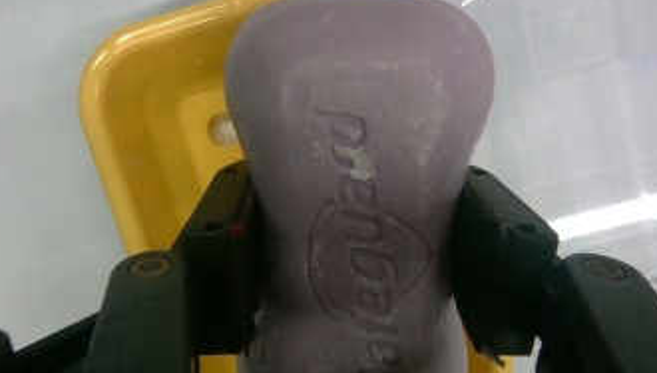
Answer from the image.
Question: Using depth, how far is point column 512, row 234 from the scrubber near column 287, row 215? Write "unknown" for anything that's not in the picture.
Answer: unknown

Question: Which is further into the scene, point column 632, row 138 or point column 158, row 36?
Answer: point column 632, row 138

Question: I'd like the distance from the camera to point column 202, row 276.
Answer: 7.2 cm

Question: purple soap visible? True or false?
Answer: true

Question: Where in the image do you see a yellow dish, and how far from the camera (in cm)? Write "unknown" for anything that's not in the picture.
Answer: column 128, row 110, 11.6 cm

